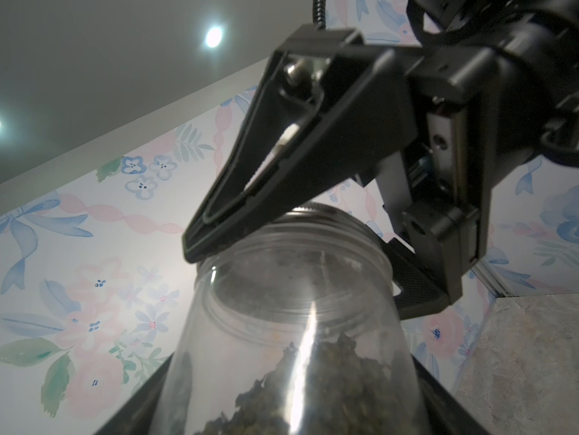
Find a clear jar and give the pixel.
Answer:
[295, 320]

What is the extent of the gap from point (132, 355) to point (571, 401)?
795mm

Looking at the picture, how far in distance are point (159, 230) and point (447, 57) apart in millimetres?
599

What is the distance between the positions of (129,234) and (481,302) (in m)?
0.944

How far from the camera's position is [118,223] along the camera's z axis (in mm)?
538

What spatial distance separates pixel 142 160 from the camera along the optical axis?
595 mm

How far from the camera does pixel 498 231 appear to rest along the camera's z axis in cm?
64.4

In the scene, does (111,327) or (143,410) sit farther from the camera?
(111,327)

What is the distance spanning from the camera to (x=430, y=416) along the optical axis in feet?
0.210

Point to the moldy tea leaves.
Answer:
(317, 383)

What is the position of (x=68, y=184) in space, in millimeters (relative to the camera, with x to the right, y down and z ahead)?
(-468, -65, 536)

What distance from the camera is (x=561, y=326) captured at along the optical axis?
1.631 feet

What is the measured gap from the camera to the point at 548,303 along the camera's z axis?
0.556 meters

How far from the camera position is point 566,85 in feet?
0.266

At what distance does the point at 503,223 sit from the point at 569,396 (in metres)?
0.364

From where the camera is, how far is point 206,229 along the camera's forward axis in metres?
0.082

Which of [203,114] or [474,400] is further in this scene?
[203,114]

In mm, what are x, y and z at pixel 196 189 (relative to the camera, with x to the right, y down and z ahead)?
(-228, -62, 608)

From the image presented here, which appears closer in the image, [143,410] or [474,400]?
[143,410]
